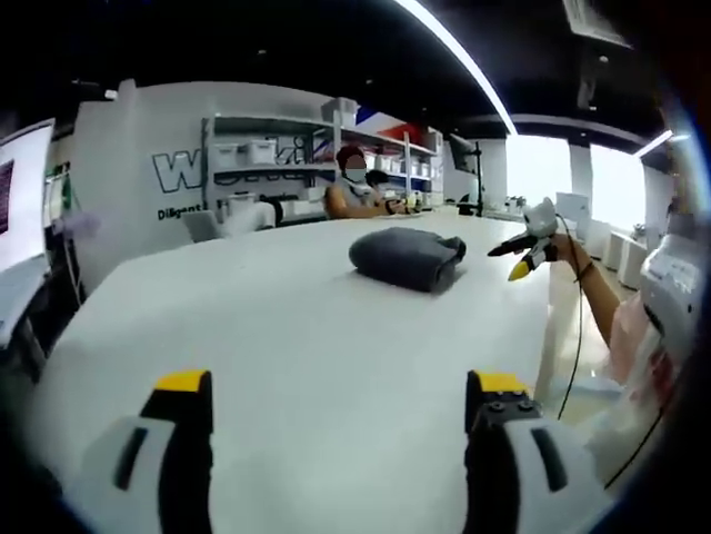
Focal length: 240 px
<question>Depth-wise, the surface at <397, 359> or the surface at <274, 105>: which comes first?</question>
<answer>surface at <397, 359></answer>
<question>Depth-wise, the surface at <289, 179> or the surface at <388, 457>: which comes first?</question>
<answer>surface at <388, 457></answer>
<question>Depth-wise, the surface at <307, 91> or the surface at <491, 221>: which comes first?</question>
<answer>surface at <491, 221></answer>
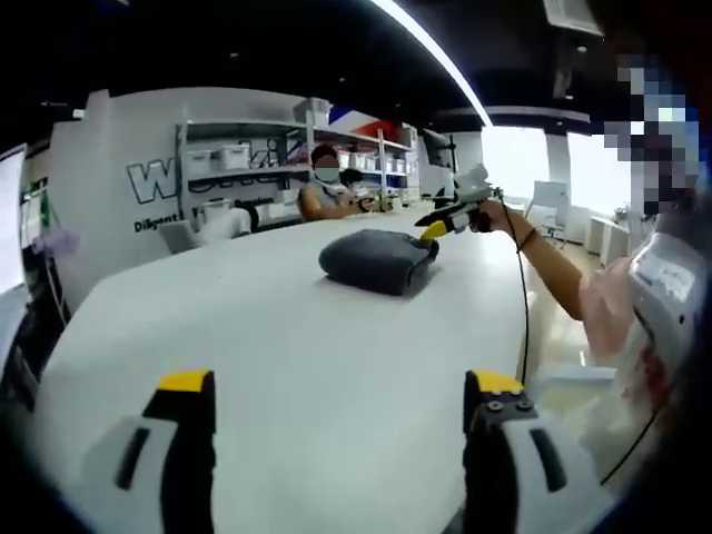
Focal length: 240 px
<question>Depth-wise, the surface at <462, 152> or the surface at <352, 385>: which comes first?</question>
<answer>surface at <352, 385></answer>
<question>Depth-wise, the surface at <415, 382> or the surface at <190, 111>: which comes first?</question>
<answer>surface at <415, 382></answer>
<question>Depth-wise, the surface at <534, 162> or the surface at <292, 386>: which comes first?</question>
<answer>surface at <292, 386></answer>
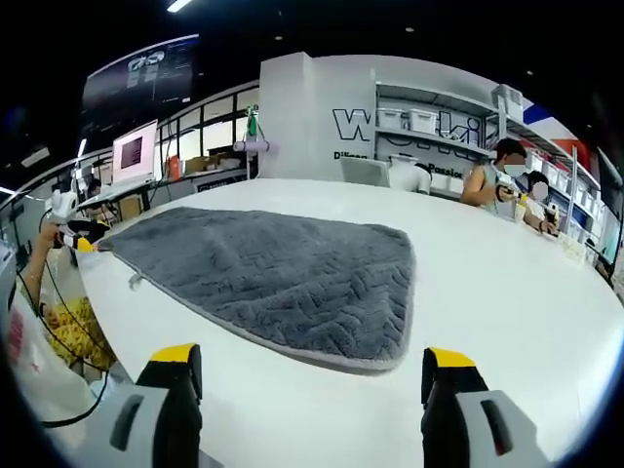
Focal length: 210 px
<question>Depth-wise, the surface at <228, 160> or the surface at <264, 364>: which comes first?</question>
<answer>surface at <264, 364></answer>
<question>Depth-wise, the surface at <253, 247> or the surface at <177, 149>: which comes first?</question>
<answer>surface at <253, 247></answer>
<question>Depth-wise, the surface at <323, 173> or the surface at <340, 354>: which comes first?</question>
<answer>surface at <340, 354></answer>
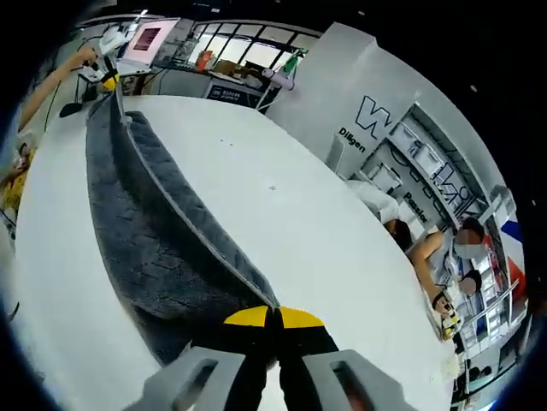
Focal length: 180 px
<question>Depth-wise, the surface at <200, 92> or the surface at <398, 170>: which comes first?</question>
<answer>surface at <200, 92></answer>
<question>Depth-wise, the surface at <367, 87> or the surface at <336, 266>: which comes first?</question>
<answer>surface at <336, 266></answer>
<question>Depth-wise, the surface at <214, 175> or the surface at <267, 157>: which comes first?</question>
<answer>surface at <214, 175></answer>
